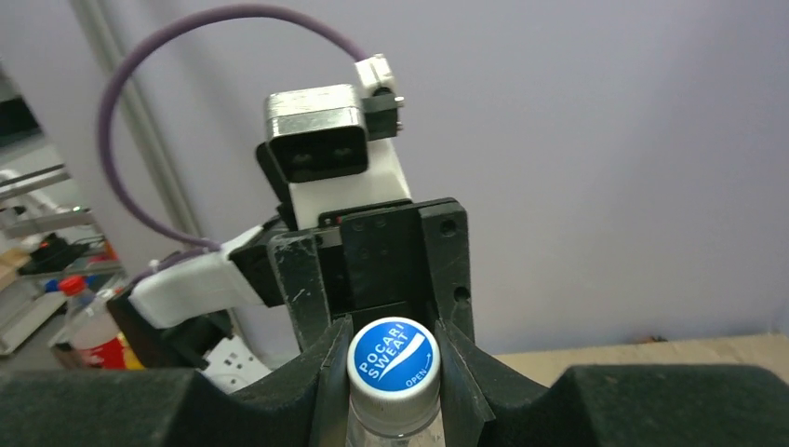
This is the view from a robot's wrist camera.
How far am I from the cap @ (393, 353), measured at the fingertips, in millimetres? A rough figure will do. 19
